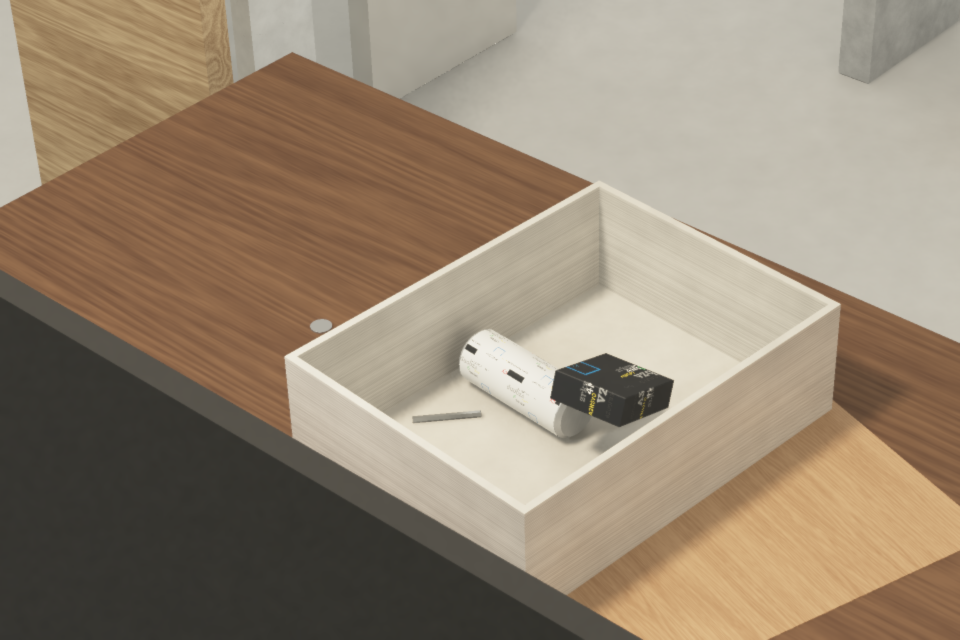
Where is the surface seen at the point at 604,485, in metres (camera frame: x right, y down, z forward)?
(0.103, 0.137, 1.792)

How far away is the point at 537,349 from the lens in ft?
6.884

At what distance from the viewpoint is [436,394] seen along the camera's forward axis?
2045mm

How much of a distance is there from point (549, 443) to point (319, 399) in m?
0.227

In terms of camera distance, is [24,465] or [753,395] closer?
[24,465]

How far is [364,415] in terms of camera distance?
6.056 feet

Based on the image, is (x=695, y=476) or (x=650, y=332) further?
(x=650, y=332)

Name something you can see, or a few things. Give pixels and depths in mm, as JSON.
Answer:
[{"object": "coin", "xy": [321, 326], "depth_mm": 2142}, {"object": "box", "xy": [611, 389], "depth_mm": 1891}]

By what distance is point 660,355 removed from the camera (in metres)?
2.085

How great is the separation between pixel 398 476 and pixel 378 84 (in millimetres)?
1943

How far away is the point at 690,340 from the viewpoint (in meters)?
2.103

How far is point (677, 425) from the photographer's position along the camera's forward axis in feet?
6.018

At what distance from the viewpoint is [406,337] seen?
200.2cm

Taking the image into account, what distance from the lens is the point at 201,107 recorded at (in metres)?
2.501

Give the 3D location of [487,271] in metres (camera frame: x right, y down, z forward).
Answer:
(0.007, -0.046, 2.046)

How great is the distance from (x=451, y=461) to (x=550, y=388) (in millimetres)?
211

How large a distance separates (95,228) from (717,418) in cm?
76.9

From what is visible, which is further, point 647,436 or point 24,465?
point 647,436
